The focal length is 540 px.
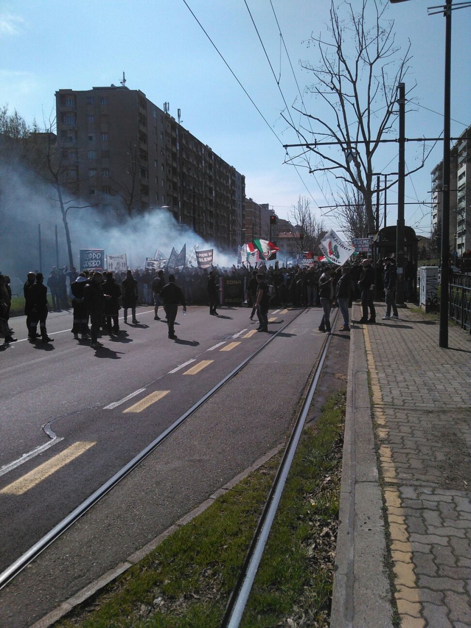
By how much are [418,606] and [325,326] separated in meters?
12.4

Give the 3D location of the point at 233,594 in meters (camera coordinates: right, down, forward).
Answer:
(-0.01, 1.50, 2.91)

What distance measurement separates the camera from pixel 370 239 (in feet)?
74.6

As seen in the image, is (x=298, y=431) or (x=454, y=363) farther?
(x=454, y=363)

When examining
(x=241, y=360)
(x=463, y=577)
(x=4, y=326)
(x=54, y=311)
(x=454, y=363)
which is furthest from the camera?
(x=54, y=311)

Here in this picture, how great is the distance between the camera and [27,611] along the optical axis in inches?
112

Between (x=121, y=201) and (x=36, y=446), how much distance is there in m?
63.5

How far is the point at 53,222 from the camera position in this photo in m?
46.8

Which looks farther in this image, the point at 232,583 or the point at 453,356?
the point at 453,356

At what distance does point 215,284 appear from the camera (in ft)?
68.9

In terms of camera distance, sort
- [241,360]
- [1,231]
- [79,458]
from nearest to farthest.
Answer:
[79,458], [241,360], [1,231]

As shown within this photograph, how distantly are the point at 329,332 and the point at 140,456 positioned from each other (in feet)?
31.6

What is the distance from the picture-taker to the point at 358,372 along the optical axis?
8.24m

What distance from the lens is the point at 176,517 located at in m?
3.85

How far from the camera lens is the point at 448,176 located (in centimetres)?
1046

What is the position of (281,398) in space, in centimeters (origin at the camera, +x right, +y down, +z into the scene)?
(62, 114, 738)

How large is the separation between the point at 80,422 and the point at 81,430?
13.2 inches

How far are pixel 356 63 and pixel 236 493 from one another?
23.9 m

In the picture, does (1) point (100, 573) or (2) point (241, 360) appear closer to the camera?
(1) point (100, 573)

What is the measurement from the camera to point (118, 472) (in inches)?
185

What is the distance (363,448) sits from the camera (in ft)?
15.9

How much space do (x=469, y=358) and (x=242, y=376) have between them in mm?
3836

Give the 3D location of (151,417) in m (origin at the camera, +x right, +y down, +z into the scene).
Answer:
(-1.00, 1.23, 6.49)
